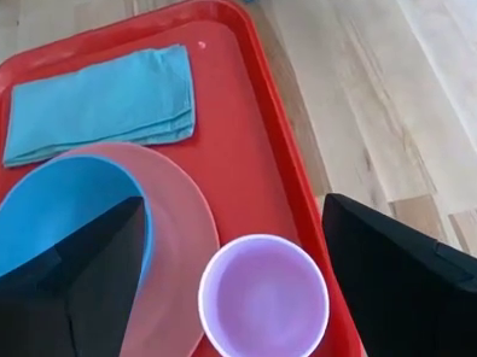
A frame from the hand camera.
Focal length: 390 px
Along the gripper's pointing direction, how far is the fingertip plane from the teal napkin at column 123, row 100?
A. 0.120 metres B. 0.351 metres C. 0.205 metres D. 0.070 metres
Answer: B
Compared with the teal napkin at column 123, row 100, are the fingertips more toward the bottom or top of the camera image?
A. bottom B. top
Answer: A
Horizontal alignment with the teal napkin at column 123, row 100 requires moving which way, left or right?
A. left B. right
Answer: A
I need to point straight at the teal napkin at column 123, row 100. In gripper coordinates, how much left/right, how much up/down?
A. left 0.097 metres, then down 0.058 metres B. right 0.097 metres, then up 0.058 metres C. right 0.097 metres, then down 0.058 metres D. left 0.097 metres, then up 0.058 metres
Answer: A
